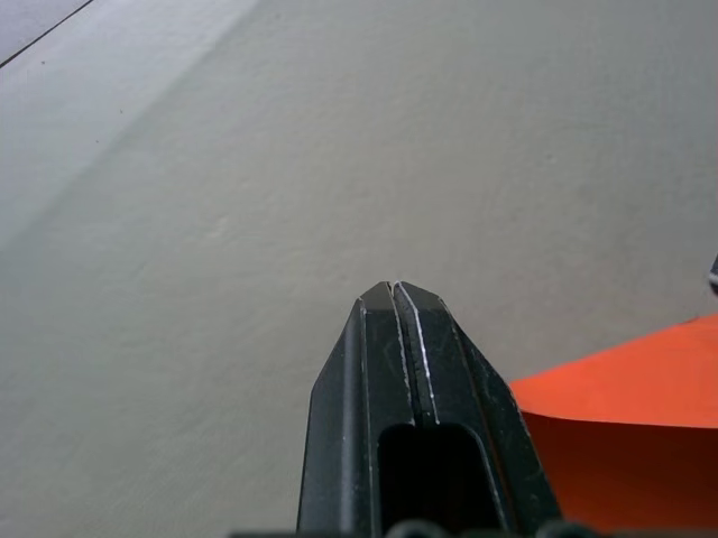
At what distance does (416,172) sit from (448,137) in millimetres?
17

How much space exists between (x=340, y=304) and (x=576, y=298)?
56 mm

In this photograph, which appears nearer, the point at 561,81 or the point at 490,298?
the point at 490,298

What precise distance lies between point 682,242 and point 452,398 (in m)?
0.092

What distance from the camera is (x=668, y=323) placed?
0.335 feet

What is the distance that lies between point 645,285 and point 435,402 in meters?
0.078

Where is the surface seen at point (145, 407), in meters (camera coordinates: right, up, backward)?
(-0.045, -0.029, -0.091)

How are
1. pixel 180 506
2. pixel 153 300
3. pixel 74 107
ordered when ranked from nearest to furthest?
pixel 180 506, pixel 153 300, pixel 74 107

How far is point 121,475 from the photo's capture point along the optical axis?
0.276 ft

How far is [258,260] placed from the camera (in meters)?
0.108

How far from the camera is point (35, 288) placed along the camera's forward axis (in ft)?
0.343

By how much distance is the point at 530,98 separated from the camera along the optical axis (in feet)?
0.461

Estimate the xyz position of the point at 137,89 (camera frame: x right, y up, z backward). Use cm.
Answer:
(-7.0, 5.6, -13.8)

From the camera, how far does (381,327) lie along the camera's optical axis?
0.244ft

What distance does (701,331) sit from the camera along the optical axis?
0.100m

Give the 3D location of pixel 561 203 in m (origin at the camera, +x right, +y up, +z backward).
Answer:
(0.055, 0.017, -0.120)

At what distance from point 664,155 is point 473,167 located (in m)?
0.058

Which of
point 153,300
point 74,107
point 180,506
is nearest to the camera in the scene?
point 180,506

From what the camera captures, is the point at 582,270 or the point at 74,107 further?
the point at 74,107

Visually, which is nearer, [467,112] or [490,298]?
[490,298]

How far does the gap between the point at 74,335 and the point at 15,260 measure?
29 millimetres

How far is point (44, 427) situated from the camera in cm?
8.8

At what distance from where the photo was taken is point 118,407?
0.091m
